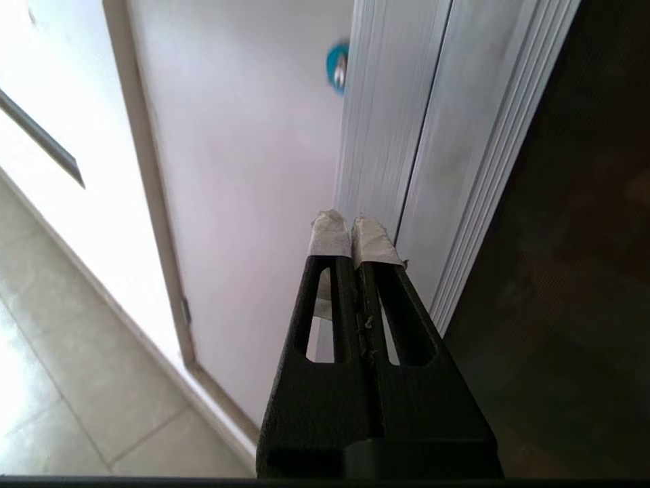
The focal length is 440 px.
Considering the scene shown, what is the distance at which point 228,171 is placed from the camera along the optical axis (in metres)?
0.688

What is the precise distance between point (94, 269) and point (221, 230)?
107.1 centimetres

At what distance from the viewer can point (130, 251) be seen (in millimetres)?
1163

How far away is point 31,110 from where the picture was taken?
160.4 cm

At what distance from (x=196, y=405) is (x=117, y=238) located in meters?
0.588

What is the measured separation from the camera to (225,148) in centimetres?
66.2

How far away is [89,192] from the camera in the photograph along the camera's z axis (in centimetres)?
120.0

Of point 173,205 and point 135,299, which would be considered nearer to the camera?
point 173,205

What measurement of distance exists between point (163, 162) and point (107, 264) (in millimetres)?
736

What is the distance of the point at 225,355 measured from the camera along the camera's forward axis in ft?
3.624

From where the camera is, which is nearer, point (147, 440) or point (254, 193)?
point (254, 193)

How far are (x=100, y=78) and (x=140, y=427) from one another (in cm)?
104.7

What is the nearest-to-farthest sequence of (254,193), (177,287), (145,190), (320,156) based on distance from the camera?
(320,156)
(254,193)
(145,190)
(177,287)

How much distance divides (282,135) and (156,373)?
1210 millimetres

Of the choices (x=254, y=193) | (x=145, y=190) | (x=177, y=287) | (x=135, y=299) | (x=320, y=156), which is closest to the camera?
(x=320, y=156)

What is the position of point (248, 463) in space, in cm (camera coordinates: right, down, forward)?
(-21.9, 62.7, 124.6)

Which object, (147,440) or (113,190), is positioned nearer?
(113,190)

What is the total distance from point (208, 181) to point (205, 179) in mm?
10

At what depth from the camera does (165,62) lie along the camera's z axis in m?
0.669

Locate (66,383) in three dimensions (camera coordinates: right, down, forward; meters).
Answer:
(-0.866, 0.469, 1.439)

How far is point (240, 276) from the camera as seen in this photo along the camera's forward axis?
0.830m

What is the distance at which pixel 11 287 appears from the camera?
1738 mm

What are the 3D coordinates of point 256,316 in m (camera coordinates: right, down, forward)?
(-0.136, 0.143, 0.864)
